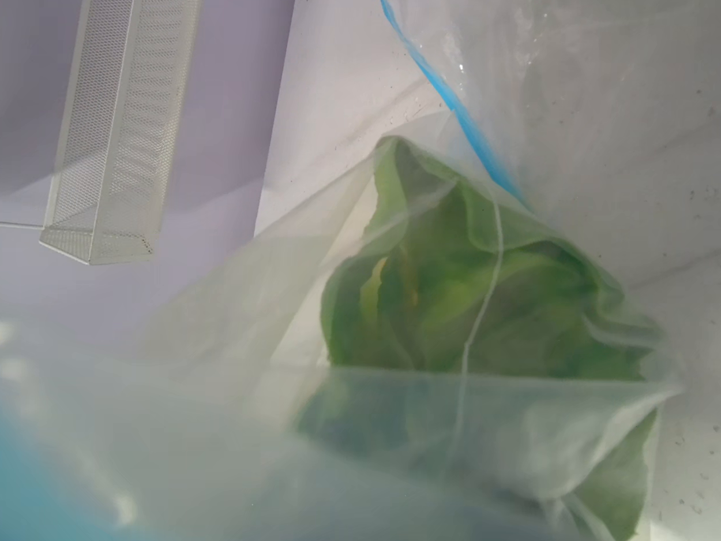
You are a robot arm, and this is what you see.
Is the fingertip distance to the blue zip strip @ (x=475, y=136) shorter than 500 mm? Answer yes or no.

Yes

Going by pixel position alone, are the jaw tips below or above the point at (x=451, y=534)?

Above

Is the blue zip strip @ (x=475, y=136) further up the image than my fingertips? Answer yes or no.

Yes

